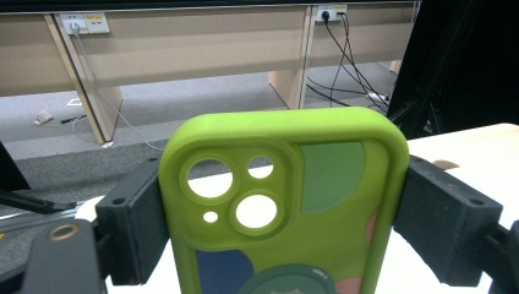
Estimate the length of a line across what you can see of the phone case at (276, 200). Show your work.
Physical size ≈ 7.2 cm
Edge pixels: (163, 200), (398, 200)
Size in the image = 398 - 163 = 235 px
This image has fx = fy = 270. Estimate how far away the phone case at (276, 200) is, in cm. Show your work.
Distance from the camera = focal length * physical size / size in the image = 270 * 7.2 / 235 = 8.3 cm
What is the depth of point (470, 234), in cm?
6.4
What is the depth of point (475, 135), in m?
0.500
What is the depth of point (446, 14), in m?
1.105
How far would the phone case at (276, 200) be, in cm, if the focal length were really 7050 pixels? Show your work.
Distance from the camera = focal length * physical size / size in the image = 7050 * 7.2 / 235 = 216.0 cm
